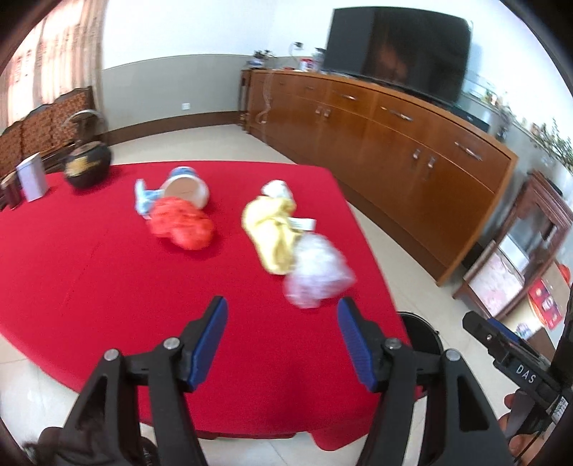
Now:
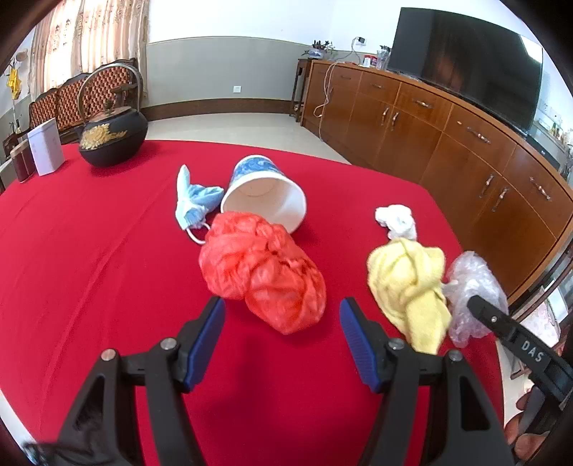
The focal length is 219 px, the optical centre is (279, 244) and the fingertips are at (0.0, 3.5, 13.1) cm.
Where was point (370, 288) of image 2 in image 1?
[243, 228]
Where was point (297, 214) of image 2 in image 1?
[203, 197]
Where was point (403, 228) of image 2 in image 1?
[277, 194]
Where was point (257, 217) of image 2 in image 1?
[176, 197]
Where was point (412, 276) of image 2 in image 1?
[257, 214]
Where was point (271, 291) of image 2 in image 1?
[178, 228]
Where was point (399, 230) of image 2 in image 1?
[273, 195]
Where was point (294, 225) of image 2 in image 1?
[203, 203]
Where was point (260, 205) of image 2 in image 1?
[186, 196]
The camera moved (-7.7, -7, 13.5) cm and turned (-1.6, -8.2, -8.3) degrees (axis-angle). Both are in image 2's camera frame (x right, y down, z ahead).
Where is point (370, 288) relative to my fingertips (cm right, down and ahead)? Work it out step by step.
Same point in image 1: (243, 228)
Lens distortion: too large to triangulate
Depth ≈ 17.4 cm
Right of the camera ≈ 7.8 cm
Down from the camera ≈ 3.7 cm
Offset = (right, down, depth) − fingertips = (7.8, 3.7, 17.4) − (0.0, 3.5, 13.1) = (7.8, 0.2, 4.3) cm
Between the fingers? no
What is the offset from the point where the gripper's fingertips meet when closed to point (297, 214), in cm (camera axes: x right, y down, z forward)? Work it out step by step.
Same point in image 1: (203, 197)
Lens distortion: too large to triangulate
Depth ≈ 20.3 cm
Right of the camera = (x − centre x) × depth ÷ focal length = (297 − 279) × 20.3 ÷ 219 = 1.7 cm
Down from the camera = (y − centre y) × depth ÷ focal length = (214 − 244) × 20.3 ÷ 219 = -2.8 cm
Offset = (right, down, depth) − fingertips = (1.7, -2.8, 20.3) − (0.0, 3.5, 13.1) = (1.7, -6.3, 7.2) cm
Between the fingers? no
